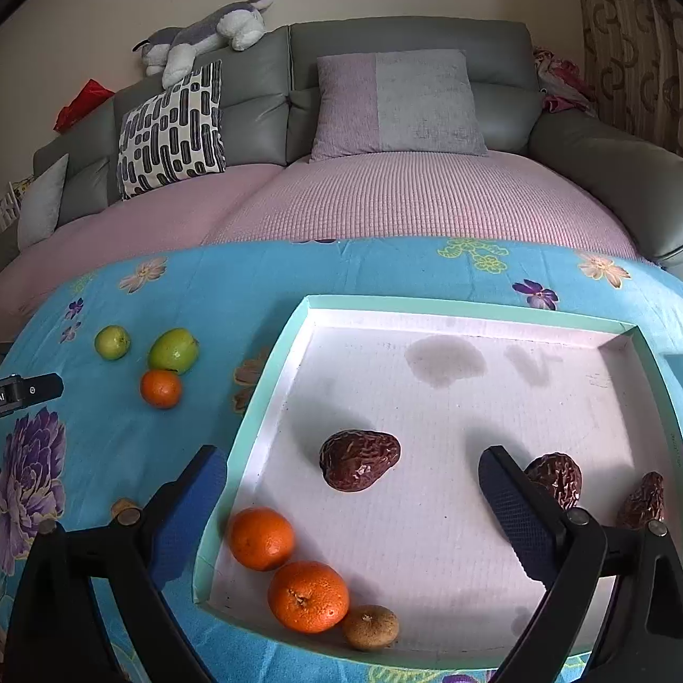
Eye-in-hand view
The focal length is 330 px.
If the arm on the image's right takes whichever of the two is further right, which does it take, the orange at (160, 388) or the dark wrinkled fruit at (360, 461)? the dark wrinkled fruit
If you stood in front of the camera, facing it, which way, left or right, would you turn your head to look straight at the orange at (160, 388)? right
If a hook dragged the teal-rimmed tray at (458, 307) horizontally until it reached the nearer side edge of the picture, would it move left or right? right
